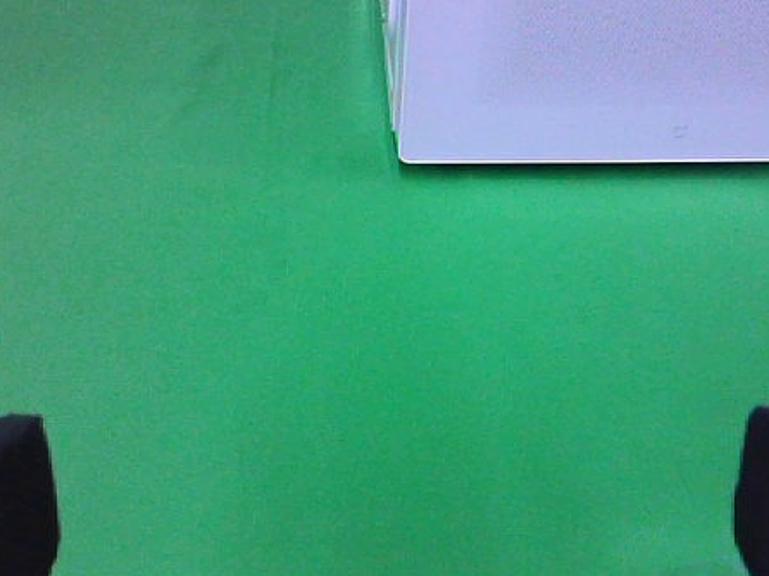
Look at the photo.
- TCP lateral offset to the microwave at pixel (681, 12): Right by 159 mm
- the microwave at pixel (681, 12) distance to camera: 468 mm
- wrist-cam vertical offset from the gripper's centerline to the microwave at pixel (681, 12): Up by 29 mm
